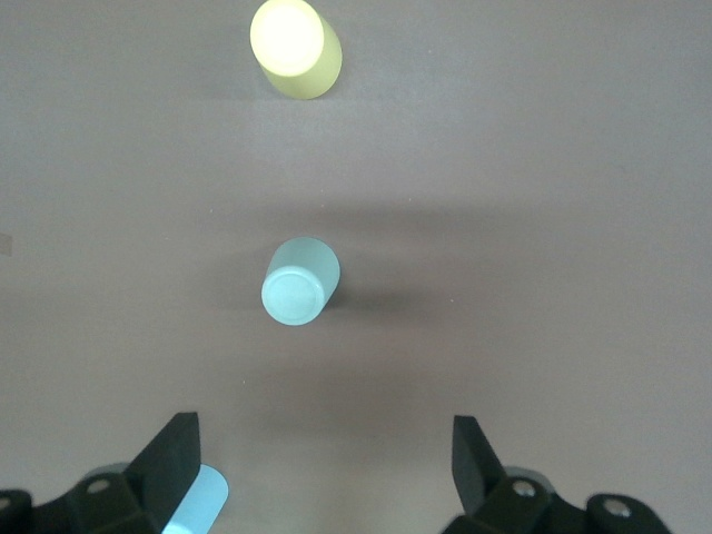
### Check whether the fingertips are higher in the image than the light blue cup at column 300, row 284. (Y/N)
N.

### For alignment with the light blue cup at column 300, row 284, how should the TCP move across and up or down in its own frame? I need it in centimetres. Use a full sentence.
To line the gripper up with the light blue cup at column 300, row 284 in its own frame, it should move 3.8cm to the left and 2.1cm up.

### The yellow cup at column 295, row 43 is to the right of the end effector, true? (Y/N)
N.

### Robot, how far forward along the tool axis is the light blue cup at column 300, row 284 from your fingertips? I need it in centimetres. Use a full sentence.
The forward offset of the light blue cup at column 300, row 284 from the gripper's fingertips along the tool axis is 22.1cm.

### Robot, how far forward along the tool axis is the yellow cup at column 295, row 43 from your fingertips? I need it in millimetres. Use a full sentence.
Counting only the direction the gripper points, the yellow cup at column 295, row 43 is ahead of the jaw tips by 187mm.

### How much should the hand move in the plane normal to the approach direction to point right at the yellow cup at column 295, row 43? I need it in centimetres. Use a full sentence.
To line the gripper up with the yellow cup at column 295, row 43 in its own frame, it should move 3.6cm to the left and 21.1cm up.

